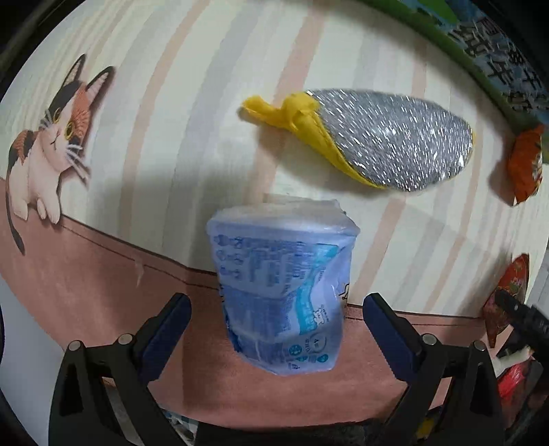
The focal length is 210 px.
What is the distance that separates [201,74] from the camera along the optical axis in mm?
77

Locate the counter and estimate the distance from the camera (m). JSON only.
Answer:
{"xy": [172, 103], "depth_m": 0.080}

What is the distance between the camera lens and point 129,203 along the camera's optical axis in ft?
0.301

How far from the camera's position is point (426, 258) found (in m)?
0.103

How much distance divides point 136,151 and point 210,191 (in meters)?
0.048

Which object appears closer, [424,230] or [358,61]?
[358,61]

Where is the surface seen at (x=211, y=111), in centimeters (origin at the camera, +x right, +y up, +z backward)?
(-3.0, 5.5, -8.3)

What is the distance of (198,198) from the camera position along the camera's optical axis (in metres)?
0.093

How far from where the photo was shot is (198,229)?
98mm

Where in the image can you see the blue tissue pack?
[281,291]

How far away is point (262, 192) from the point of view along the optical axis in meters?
0.095

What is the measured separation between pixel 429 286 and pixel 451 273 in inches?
0.92

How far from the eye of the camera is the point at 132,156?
86 millimetres

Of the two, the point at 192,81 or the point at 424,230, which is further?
the point at 424,230

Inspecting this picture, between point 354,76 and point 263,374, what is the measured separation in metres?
0.195

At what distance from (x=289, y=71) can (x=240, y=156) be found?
4.8 cm

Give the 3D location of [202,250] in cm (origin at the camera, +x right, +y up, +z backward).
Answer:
(-3.7, -0.9, -10.2)

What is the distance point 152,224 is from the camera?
0.096m

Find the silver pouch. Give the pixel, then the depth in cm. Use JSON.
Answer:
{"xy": [394, 136], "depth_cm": 8.6}
